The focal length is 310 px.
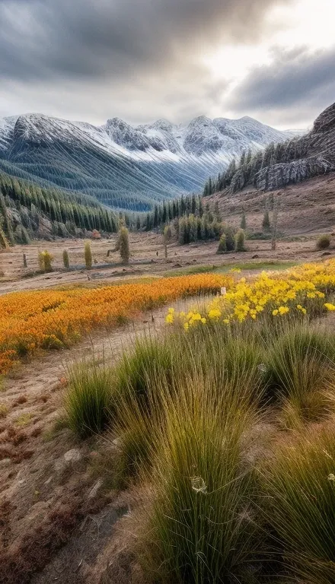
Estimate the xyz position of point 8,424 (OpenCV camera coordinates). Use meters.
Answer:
(-2.37, 1.99, 4.60)

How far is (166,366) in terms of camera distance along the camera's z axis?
369 cm

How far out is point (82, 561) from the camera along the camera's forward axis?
85.1 inches

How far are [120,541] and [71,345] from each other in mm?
7010

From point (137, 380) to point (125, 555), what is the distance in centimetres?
182

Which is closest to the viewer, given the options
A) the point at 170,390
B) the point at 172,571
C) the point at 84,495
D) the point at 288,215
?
the point at 172,571

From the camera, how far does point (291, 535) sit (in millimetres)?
1571

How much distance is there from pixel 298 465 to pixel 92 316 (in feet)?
30.9

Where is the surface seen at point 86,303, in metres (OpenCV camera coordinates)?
(-3.40, 0.50, 12.91)

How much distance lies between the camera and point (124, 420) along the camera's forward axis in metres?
2.89

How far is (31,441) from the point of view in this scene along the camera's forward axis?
13.1 feet

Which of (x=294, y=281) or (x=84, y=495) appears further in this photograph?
(x=294, y=281)

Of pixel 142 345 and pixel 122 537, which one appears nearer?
pixel 122 537

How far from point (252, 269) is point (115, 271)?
1868 cm

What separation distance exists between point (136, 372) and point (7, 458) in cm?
189

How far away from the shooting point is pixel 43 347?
28.2 feet

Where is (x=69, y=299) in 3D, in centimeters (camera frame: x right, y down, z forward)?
(-458, 34, 1441)

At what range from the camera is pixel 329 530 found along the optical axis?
1.43m

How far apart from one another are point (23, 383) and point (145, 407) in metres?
4.35

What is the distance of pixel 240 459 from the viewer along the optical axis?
6.41ft

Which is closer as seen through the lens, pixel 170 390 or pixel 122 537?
pixel 122 537

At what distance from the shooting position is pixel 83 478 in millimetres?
2932

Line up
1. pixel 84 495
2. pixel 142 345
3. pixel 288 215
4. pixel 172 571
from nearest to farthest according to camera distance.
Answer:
pixel 172 571 < pixel 84 495 < pixel 142 345 < pixel 288 215
